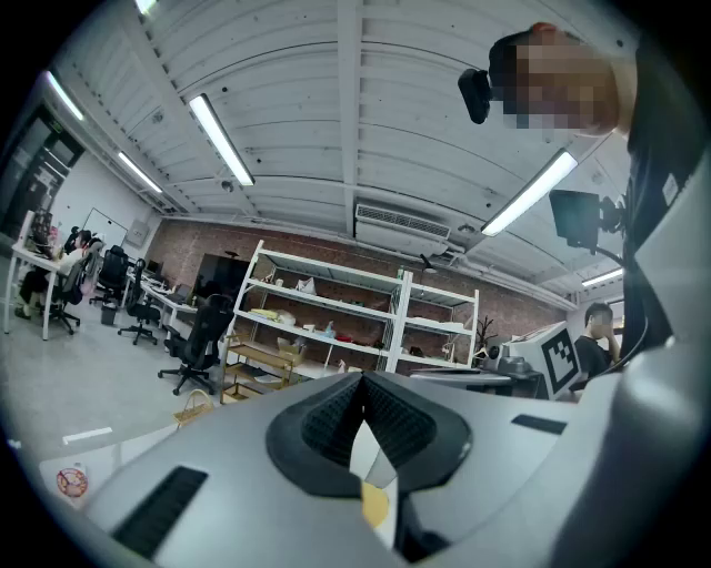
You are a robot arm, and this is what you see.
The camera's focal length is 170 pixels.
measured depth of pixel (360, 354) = 2.33 m.
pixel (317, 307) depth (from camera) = 2.47 m.
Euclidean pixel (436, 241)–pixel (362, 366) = 2.05 m.
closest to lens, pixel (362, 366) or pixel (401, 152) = Pixel (401, 152).
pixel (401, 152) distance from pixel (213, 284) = 3.03 m.
